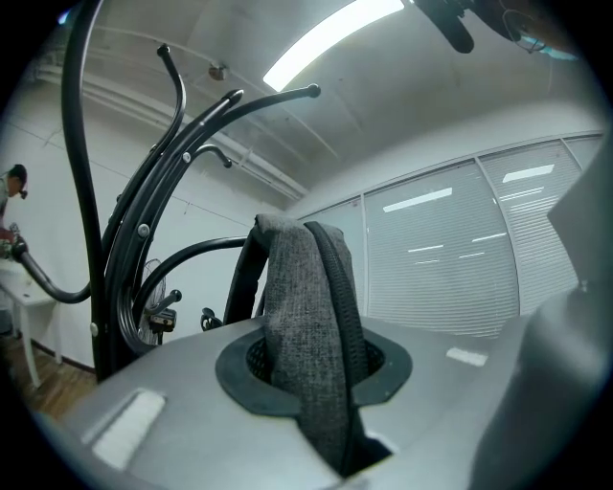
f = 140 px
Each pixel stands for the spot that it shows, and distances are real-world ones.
range point 418,203 to point 246,154: 1.69m
point 360,144 camera depth: 1.53m
larger camera distance point 394,212 or point 322,128: point 322,128
depth reading for point 246,154: 1.34m
